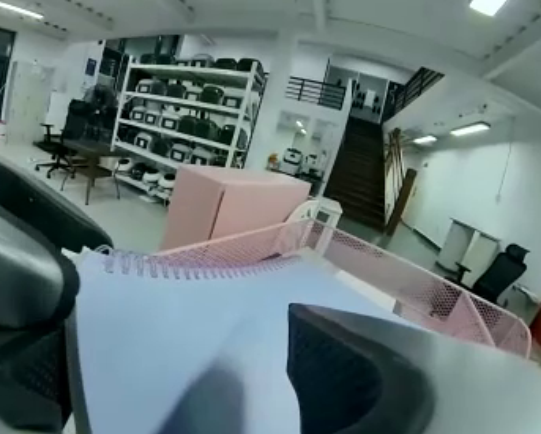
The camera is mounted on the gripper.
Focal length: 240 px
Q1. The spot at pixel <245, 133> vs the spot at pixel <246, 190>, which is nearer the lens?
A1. The spot at pixel <246, 190>.

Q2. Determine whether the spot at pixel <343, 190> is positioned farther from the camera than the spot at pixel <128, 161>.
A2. Yes.

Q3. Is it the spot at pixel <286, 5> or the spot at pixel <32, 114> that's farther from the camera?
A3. The spot at pixel <32, 114>.

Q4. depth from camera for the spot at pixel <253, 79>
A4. Approx. 2.40 m.

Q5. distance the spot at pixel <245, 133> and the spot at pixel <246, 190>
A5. Approx. 2.72 m.

